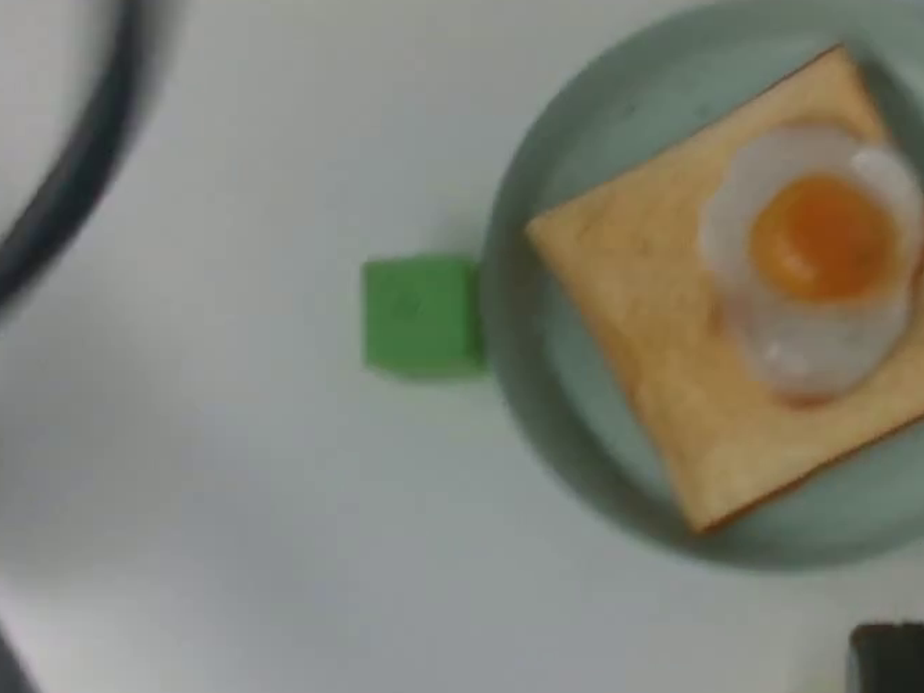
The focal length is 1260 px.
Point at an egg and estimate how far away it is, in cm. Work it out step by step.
Position in the image: (816, 214)
Opposite edges: (773, 393), (841, 131)
Size in the image = √((841 - 773)² + (393 - 131)²) = 271 px
True size ≈ 8.3 cm
Depth = focal length · true size / size in the image = 1260 · 8.3 / 271 = 38.6 cm
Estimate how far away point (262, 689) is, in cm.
42.0
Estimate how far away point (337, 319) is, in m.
0.435
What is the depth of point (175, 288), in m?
0.449
